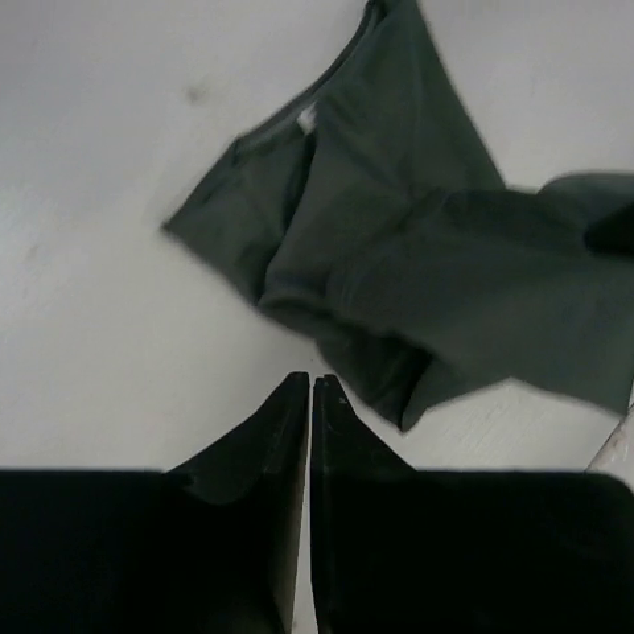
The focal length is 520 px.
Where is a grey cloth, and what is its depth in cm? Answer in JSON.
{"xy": [362, 217], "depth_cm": 35.2}
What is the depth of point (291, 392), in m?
0.12
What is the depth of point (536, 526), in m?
0.03
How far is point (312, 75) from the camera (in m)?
0.34
